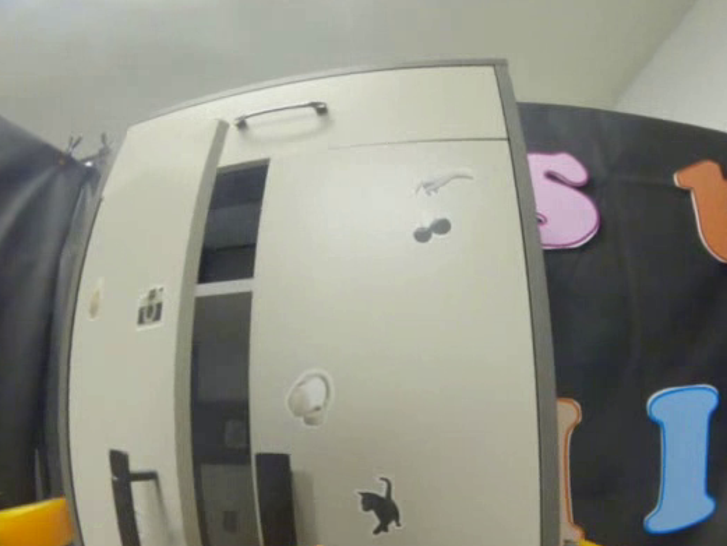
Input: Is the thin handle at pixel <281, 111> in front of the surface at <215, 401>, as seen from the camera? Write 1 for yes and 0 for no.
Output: 1
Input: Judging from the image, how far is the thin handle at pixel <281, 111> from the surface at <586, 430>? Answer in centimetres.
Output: 69.2
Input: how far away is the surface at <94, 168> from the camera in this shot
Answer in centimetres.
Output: 92.4
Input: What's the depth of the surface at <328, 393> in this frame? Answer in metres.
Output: 0.368
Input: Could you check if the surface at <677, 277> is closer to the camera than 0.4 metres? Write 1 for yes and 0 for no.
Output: 0
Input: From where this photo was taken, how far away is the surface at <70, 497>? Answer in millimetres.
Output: 323
